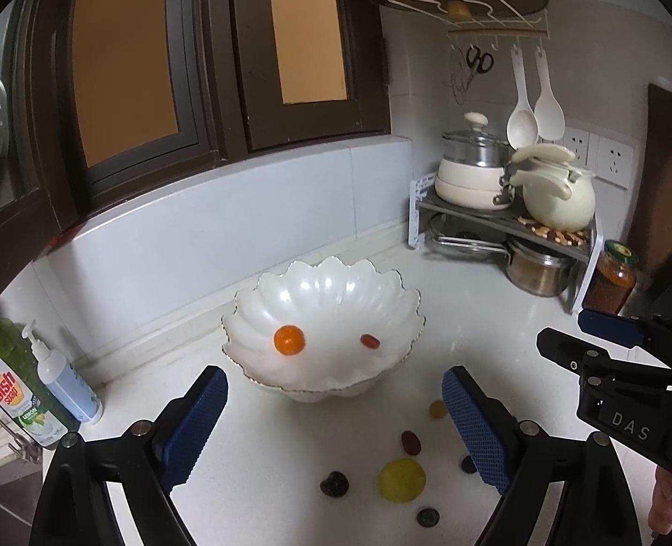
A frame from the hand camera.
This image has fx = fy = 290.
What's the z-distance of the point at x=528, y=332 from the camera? 39.9 cm
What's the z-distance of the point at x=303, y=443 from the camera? 29.3 cm
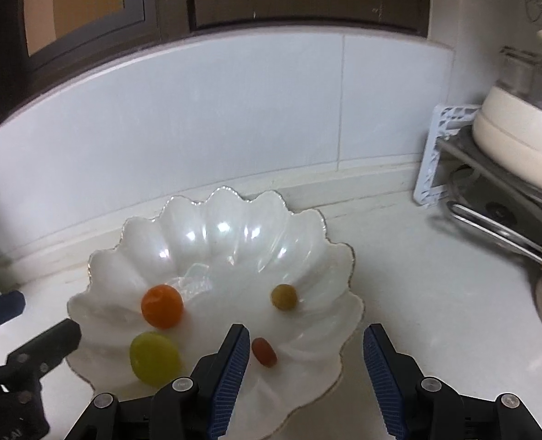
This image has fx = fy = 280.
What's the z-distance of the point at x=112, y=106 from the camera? 27.5 cm
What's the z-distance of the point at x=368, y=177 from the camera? 40.6 cm
